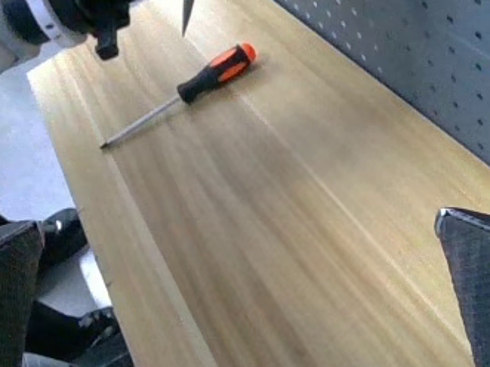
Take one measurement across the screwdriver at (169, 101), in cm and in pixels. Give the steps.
Real size ~ 18.2 cm
Endpoints: (100, 145), (253, 49)
Apparent size = sqrt((253 - 100)**2 + (145 - 49)**2) = 181 px
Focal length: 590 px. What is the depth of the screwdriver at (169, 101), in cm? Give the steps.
Distance = focal length * real size / apparent size = 590 * 18.2 / 181 = 59.3 cm
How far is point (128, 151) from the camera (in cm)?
58.5
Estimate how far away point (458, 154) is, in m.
0.434
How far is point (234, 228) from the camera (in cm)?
47.1
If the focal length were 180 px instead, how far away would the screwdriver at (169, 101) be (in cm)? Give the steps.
Distance = focal length * real size / apparent size = 180 * 18.2 / 181 = 18.1 cm
